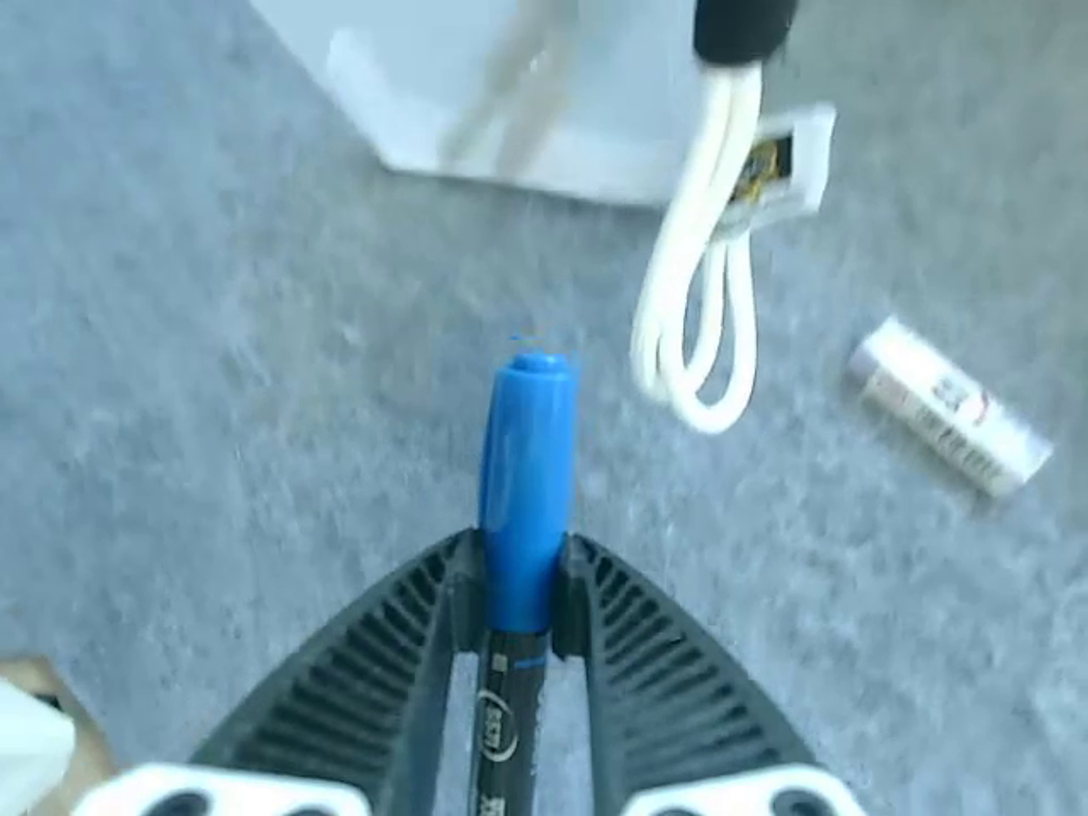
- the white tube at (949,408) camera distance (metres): 0.227
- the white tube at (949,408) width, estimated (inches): 0.9
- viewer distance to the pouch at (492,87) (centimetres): 23.1
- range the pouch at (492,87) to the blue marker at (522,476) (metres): 0.155
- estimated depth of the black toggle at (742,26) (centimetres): 13.3
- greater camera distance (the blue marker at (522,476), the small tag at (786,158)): small tag
